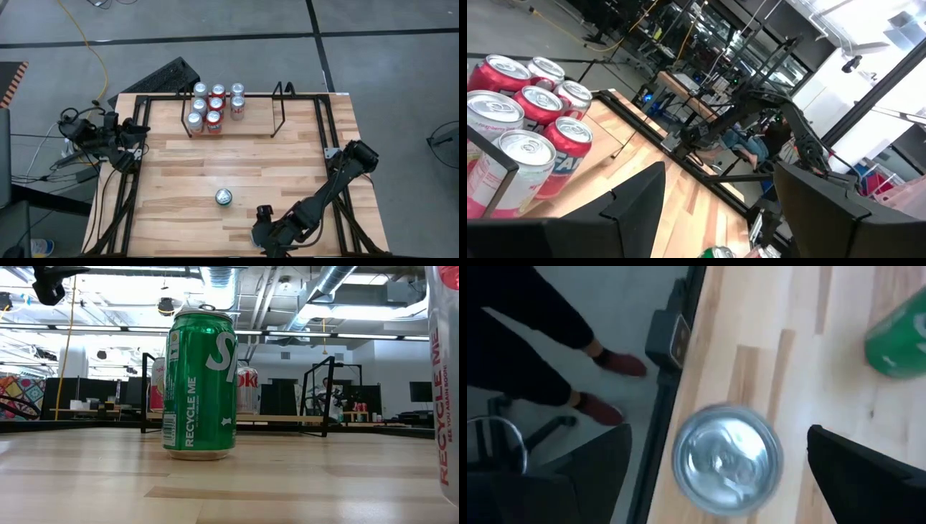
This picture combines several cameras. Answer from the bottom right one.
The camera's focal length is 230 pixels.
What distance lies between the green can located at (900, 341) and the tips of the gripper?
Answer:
7.7 inches
